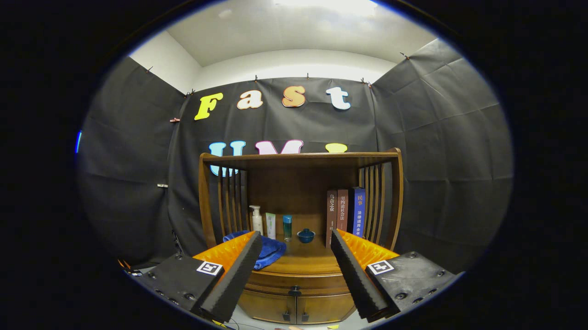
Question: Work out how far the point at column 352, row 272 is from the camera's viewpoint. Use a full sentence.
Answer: In camera coordinates, the point at column 352, row 272 has a depth of 71 mm.

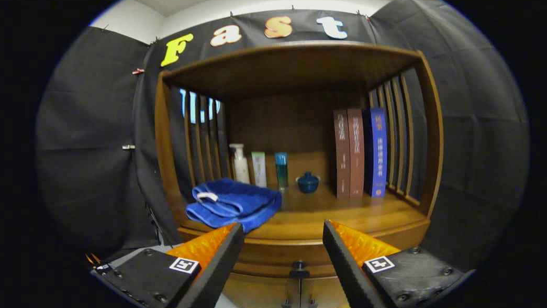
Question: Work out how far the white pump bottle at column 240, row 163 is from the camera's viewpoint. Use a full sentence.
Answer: In camera coordinates, the white pump bottle at column 240, row 163 has a depth of 546 mm.

